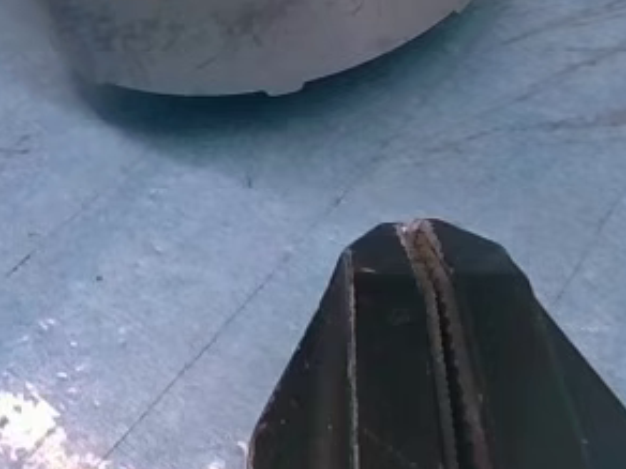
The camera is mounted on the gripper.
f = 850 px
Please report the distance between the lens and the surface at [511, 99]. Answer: 14.1 cm.
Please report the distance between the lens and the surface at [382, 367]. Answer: 7.2 cm.
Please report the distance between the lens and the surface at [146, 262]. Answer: 13.2 cm.
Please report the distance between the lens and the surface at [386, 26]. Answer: 13.5 cm.
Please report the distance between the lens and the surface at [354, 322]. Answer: 7.6 cm.
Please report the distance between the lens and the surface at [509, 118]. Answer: 13.9 cm.
